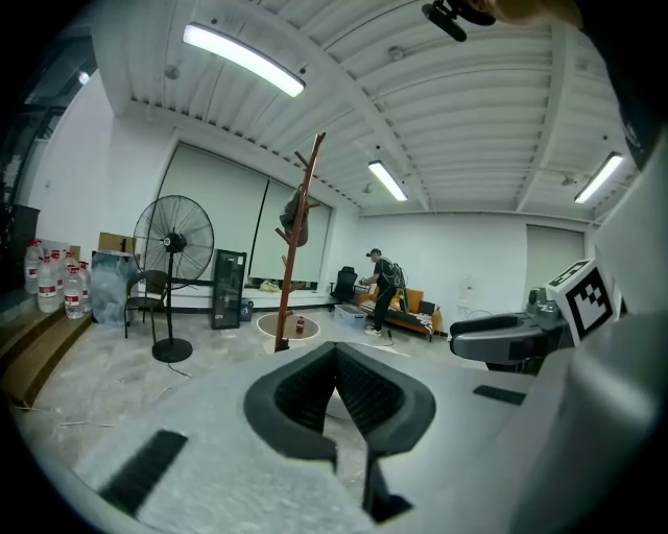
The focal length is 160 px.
In three-dimensional space, how far apart are point (316, 218) and point (433, 253)? Roughly is fine.
9 ft
Is it point (313, 226) or point (266, 302) that's farther from the camera?
Point (313, 226)
If I'm looking through this camera, how far away is point (433, 253)? Roughly is fine.
10 ft
distance from point (266, 302) to point (313, 226)? Roughly is fine.
7 ft
Which is nearer in depth, point (316, 218) or point (292, 322)?
Point (292, 322)
Does point (206, 290) appear closer to the camera than point (312, 225) in this picture? (yes/no)
Yes
